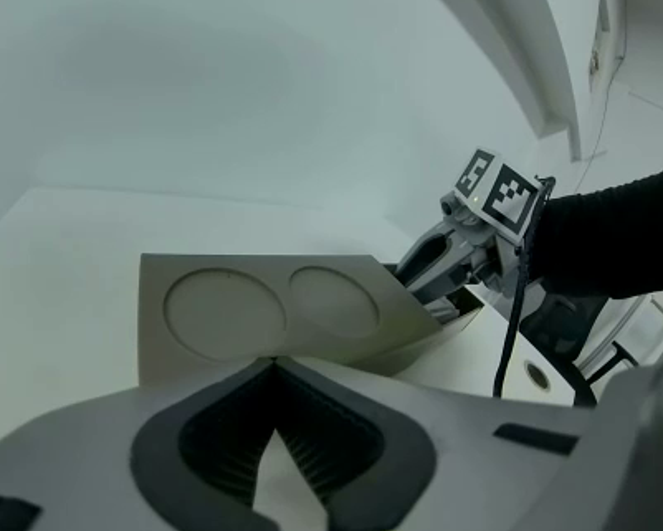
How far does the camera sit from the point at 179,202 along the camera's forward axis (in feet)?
1.150

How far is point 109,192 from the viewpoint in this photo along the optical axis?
28.6 cm

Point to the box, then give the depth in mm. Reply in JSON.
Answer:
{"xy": [257, 313], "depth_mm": 163}

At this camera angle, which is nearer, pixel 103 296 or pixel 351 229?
pixel 103 296

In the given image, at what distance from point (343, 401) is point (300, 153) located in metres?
0.475

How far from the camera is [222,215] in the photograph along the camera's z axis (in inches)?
14.69

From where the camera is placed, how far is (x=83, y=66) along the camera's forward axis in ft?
0.556

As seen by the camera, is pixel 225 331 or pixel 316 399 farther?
pixel 225 331

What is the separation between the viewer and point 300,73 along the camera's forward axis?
0.362 meters

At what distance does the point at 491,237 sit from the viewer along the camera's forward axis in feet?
0.762

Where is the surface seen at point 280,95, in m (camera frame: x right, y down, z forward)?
(-0.078, -0.296, 0.369)

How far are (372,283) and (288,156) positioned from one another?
1.084 ft

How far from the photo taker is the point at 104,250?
0.680 feet

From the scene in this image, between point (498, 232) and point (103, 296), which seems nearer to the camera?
point (103, 296)

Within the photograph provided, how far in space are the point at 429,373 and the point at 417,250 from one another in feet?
0.499

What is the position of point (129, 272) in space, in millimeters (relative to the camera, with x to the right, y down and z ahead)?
(-207, 12, 206)

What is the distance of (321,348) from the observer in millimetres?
163

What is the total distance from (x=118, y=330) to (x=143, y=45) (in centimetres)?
38.0
